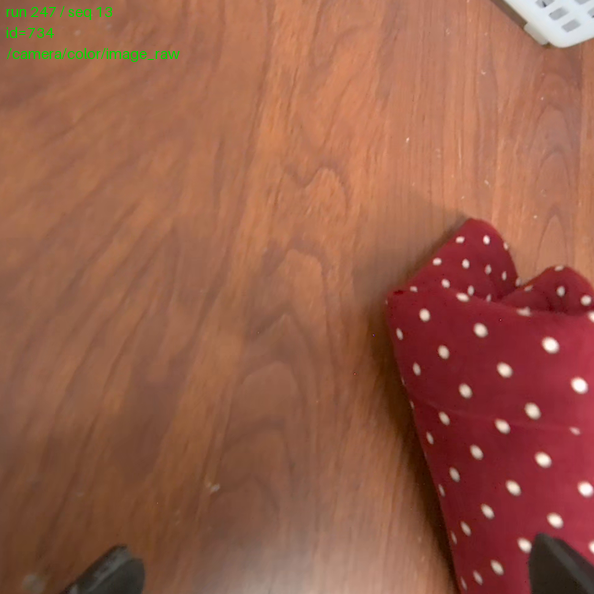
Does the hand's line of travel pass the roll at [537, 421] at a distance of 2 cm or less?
no
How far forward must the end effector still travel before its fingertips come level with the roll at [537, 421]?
Around 3.0 cm forward.
